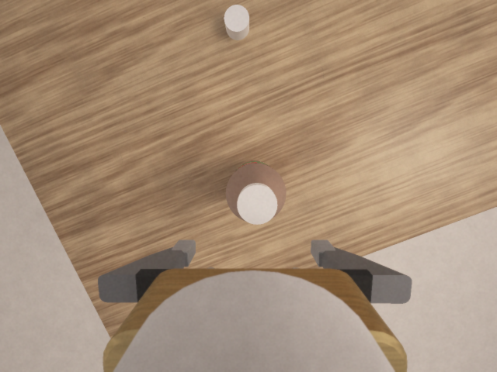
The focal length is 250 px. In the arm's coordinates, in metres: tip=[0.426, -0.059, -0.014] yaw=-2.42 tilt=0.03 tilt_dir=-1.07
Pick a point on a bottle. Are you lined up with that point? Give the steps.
Bottle: pixel (255, 196)
Where the gripper would land: (252, 218)
Offset right in the picture ≈ 0.003 m
Offset up in the picture ≈ 0.026 m
Picture right, in the arm's axes = (cos(yaw), sin(yaw)) = (cos(-2.42), sin(-2.42)) = (-0.751, -0.661)
Picture up, in the arm's axes = (-sin(yaw), cos(yaw)) = (0.661, -0.751)
Move = offset right × picture right + offset up × picture up = 0.003 × (-0.751, -0.661) + 0.026 × (0.661, -0.751) = (0.015, -0.022) m
New position = tip + move = (0.426, -0.059) + (0.015, -0.022) = (0.441, -0.081) m
Length of the move = √(0.015² + (-0.022)²) = 0.027 m
Lined up (within 0.02 m)? 0.027 ≥ 0.02, so no
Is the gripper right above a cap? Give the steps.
Cap: pixel (237, 22)
Where the gripper would land: (252, 218)
Offset right in the picture ≈ -0.017 m
Offset up in the picture ≈ 0.217 m
Picture right, in the arm's axes = (cos(yaw), sin(yaw)) = (cos(-2.42), sin(-2.42)) = (-0.751, -0.661)
Picture up, in the arm's axes = (-sin(yaw), cos(yaw)) = (0.661, -0.751)
Move = offset right × picture right + offset up × picture up = -0.017 × (-0.751, -0.661) + 0.217 × (0.661, -0.751) = (0.156, -0.152) m
New position = tip + move = (0.426, -0.059) + (0.156, -0.152) = (0.582, -0.211) m
Length of the move = √(0.156² + (-0.152)²) = 0.218 m
Lined up (within 0.02 m)? 0.218 ≥ 0.02, so no
